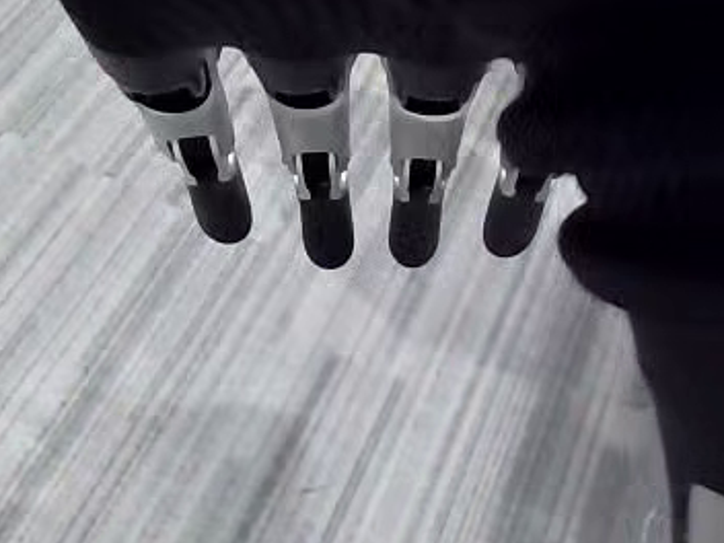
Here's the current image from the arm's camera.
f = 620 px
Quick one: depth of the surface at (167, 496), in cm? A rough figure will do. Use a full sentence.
The surface at (167, 496) appears at a camera distance of 54cm.
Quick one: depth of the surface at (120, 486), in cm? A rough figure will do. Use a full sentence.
The surface at (120, 486) appears at a camera distance of 54cm.
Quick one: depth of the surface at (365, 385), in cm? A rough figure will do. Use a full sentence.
The surface at (365, 385) appears at a camera distance of 58cm.
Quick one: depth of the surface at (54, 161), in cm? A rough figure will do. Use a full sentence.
The surface at (54, 161) appears at a camera distance of 70cm.
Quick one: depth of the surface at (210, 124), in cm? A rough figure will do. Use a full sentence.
The surface at (210, 124) appears at a camera distance of 12cm.
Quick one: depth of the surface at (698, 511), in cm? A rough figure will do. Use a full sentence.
The surface at (698, 511) appears at a camera distance of 7cm.
